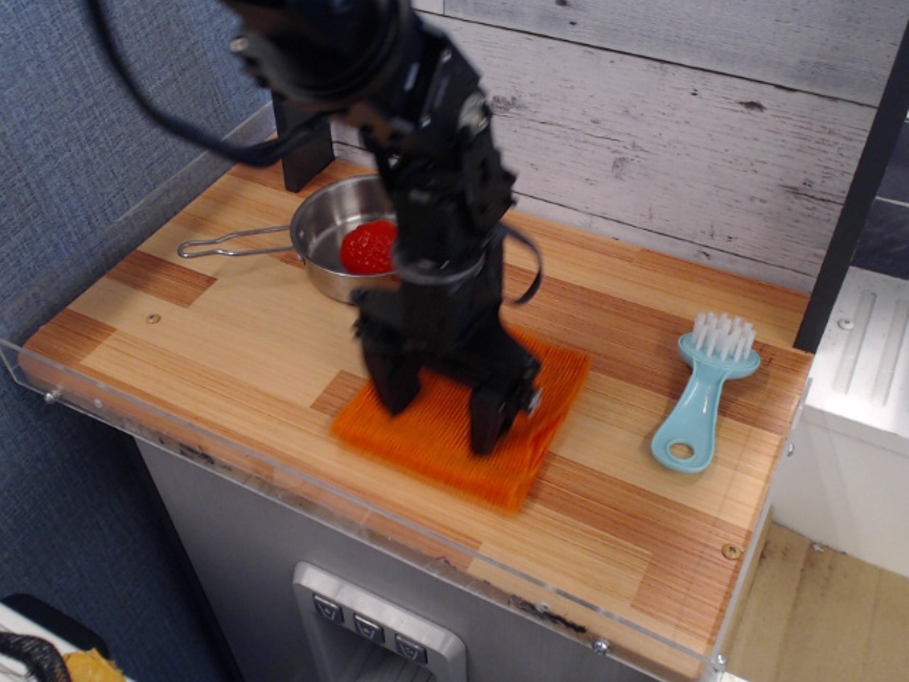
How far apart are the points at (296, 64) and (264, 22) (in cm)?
1.9
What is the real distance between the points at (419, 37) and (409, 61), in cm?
0.9
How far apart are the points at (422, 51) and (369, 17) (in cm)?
4.6
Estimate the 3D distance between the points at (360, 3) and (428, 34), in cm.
5.1
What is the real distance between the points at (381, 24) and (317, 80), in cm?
2.4
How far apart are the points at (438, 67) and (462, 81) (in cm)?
1.7
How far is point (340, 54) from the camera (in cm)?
23.8
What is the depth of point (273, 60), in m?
0.251
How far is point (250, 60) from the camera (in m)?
0.275
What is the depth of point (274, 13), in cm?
22.0
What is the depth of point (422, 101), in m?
0.289
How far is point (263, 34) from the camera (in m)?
0.244
